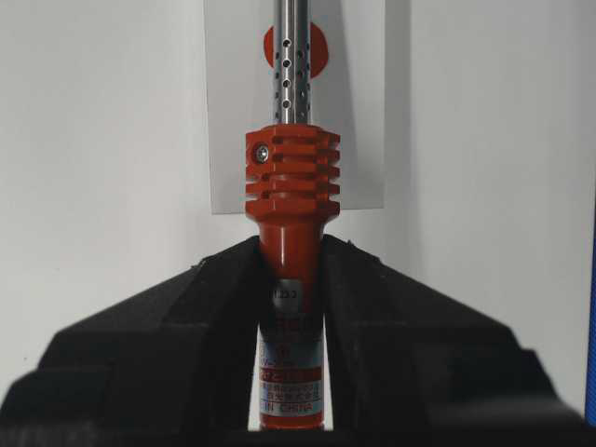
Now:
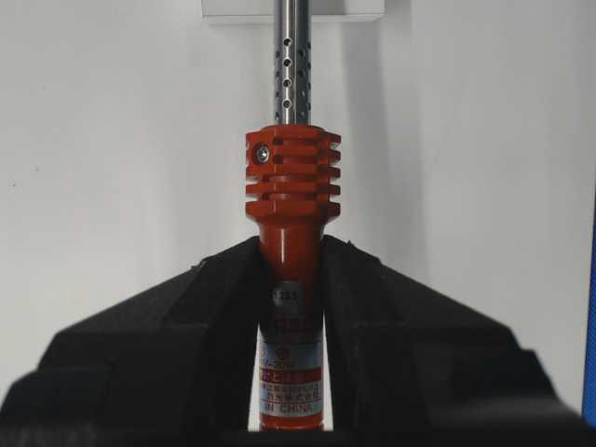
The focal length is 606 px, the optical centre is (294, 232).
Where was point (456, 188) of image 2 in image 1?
hidden
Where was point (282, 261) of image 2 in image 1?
moved
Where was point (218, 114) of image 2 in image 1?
hidden
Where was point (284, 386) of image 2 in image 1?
moved
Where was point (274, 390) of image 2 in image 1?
moved
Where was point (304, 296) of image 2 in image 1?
moved
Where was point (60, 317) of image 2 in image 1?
out of view
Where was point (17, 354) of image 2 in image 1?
out of view
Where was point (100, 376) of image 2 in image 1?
on the gripper
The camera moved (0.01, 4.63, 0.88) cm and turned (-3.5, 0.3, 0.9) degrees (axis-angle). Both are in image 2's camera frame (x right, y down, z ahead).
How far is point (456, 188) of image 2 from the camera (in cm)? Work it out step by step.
Match in image 1: hidden, so can't triangulate
Depth by eye ≈ 21.4 cm
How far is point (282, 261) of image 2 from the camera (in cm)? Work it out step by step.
Match in image 1: it moved, so can't triangulate
Depth by eye ≈ 14.7 cm
